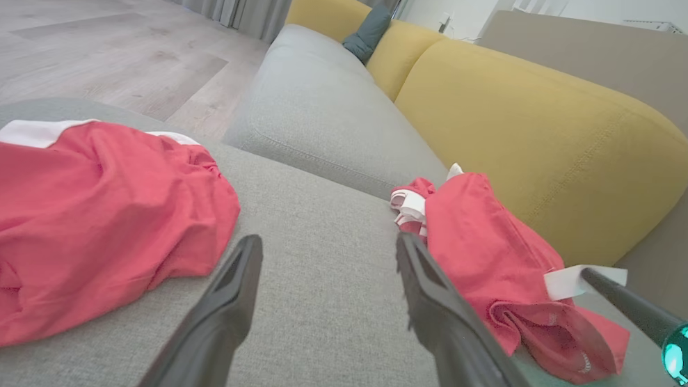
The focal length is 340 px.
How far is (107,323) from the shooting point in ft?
0.584

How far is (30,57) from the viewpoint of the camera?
3.806 ft

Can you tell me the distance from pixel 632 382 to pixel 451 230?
0.864ft

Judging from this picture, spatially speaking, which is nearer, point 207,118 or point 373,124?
point 373,124

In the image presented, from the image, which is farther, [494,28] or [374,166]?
[494,28]

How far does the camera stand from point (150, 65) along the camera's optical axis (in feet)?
5.203

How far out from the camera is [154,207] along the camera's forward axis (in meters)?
0.208

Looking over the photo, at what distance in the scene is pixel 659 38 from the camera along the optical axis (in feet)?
3.017

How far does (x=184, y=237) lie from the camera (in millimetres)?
217

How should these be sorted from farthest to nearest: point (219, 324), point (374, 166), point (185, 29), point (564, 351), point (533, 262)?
point (185, 29) → point (374, 166) → point (533, 262) → point (564, 351) → point (219, 324)

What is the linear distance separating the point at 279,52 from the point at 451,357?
1.433 metres

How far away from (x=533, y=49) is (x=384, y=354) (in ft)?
4.982

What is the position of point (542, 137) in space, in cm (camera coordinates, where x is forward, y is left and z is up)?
(74.1, -41.8, 11.8)

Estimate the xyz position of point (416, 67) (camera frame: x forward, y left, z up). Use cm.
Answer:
(158.1, -32.4, 56.7)

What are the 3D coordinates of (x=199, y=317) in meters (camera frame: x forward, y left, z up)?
(0.071, 0.032, -0.027)

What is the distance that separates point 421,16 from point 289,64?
2059mm

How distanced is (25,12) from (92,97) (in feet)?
2.851

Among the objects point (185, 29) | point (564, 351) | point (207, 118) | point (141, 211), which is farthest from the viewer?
point (185, 29)

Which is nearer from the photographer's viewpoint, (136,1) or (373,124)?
(373,124)

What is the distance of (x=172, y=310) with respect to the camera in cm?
20.2

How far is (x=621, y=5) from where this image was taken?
139.8 centimetres

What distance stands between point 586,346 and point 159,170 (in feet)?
1.244

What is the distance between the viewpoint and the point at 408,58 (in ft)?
5.603
